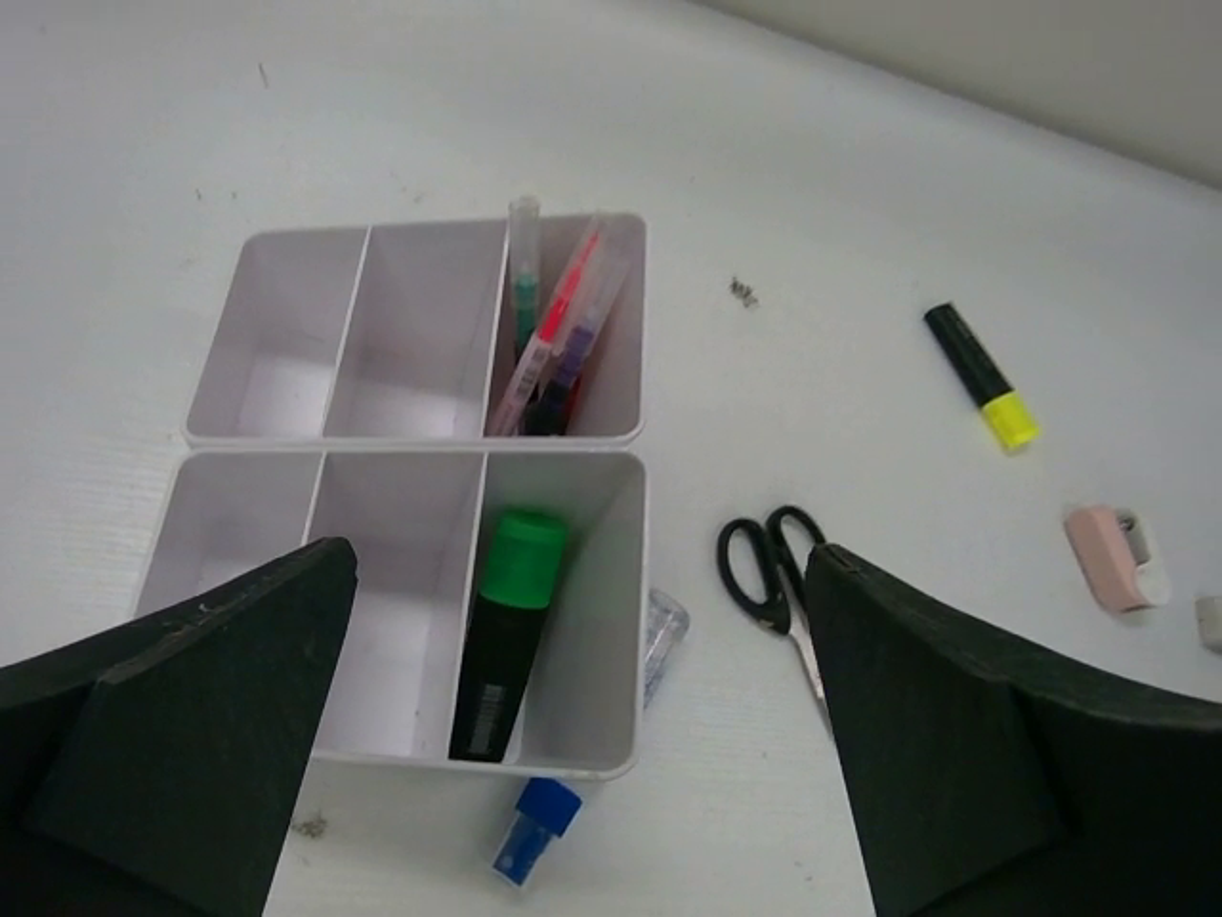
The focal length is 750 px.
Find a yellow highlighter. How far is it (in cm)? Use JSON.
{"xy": [995, 396], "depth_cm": 46.8}
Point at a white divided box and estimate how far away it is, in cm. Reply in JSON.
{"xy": [312, 457], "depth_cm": 24.3}
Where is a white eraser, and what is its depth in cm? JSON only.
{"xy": [1207, 606], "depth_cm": 46.3}
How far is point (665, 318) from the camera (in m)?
0.43
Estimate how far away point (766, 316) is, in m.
0.45
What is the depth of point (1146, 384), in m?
0.54
